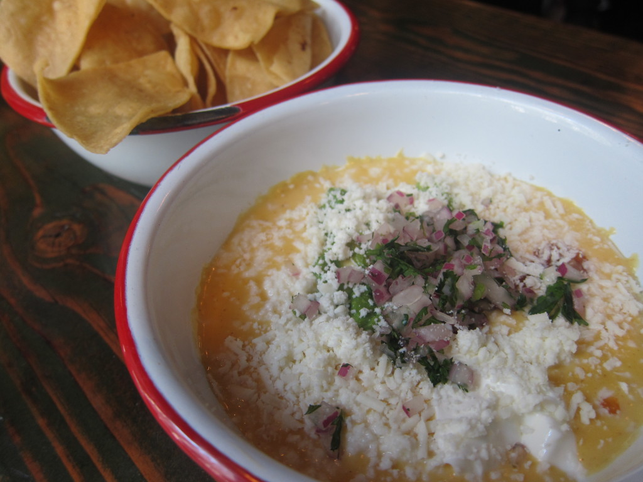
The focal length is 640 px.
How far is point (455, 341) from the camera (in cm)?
18.6
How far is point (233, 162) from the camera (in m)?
0.224
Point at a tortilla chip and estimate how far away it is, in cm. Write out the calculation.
Pixel: (112, 98)
Edge pixels: (48, 115), (183, 80)
Span in the image = √((183 - 48)² + (115 - 80)²) = 139 px
Actual span ≈ 5.3 cm
Distance from the camera = focal length × actual span / span in the image = 640 × 5.3 / 139 = 24.4 cm
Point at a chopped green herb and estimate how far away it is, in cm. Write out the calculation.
Pixel: (559, 302)
Edge pixels: (539, 296), (586, 321)
Span in the image = √((586 - 539)² + (321 - 296)²) = 53 px
Actual span ≈ 1.6 cm
Distance from the camera = focal length × actual span / span in the image = 640 × 1.6 / 53 = 19.3 cm
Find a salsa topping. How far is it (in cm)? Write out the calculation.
Pixel: (437, 283)
Edge pixels: (296, 295), (581, 293)
Span in the image = √((581 - 296)² + (295 - 293)²) = 285 px
Actual span ≈ 8.9 cm
Distance from the camera = focal length × actual span / span in the image = 640 × 8.9 / 285 = 20.0 cm
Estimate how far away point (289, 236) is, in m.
0.224
